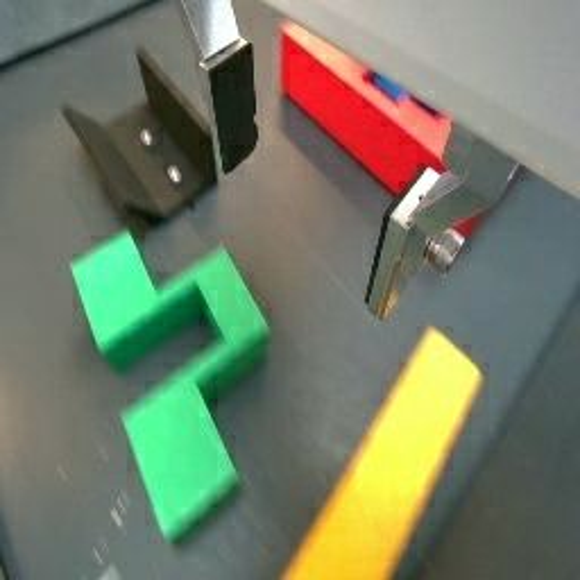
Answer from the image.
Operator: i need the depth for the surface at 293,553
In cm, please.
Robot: Maybe 21.1 cm.
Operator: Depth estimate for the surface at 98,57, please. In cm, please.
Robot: Close to 41.7 cm.
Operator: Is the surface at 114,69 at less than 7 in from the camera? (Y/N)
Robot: N.
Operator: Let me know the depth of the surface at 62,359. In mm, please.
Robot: Approximately 257 mm.
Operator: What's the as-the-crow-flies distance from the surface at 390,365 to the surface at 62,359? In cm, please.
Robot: Just about 24.3 cm.
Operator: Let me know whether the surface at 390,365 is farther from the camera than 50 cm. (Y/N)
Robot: N.
